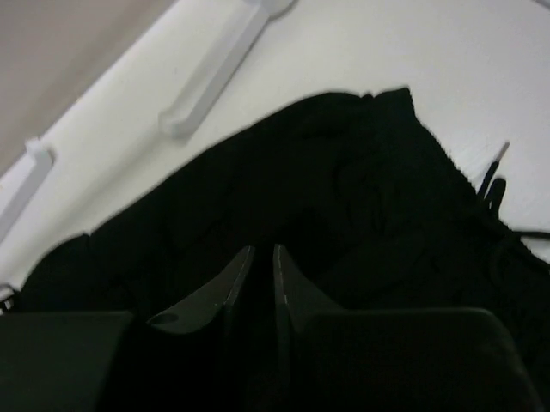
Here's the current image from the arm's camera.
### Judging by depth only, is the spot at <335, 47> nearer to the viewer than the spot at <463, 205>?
nope

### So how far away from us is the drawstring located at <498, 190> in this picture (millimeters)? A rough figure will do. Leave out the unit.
241

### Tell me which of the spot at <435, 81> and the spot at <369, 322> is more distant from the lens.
spot at <435, 81>

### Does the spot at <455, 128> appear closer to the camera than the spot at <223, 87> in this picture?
yep

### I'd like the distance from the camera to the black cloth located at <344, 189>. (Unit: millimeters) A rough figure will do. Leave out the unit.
256

